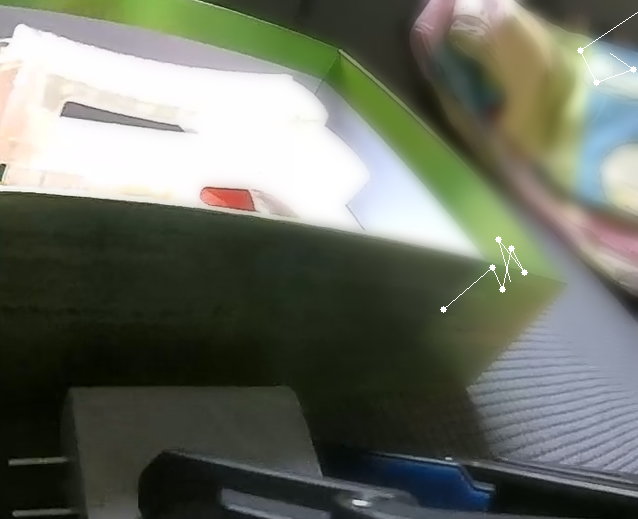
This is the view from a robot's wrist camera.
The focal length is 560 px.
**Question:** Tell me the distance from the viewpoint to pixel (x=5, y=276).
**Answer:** 9.6 centimeters

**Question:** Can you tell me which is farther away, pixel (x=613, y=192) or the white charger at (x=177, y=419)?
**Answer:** Pixel (x=613, y=192)

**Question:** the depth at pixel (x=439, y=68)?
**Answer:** 59.2 centimeters

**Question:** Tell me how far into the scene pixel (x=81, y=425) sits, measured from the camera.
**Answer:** 10.7 centimeters

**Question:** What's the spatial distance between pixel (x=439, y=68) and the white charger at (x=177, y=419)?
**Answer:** 56.1 centimeters

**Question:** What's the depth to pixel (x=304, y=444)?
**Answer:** 13.3 centimeters

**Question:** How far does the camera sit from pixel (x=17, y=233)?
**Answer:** 9.2 centimeters

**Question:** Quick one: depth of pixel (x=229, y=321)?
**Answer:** 13.7 centimeters

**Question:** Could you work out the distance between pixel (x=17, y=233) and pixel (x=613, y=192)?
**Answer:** 76.9 centimeters

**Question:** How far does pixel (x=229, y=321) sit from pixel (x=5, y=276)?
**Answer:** 5.7 centimeters

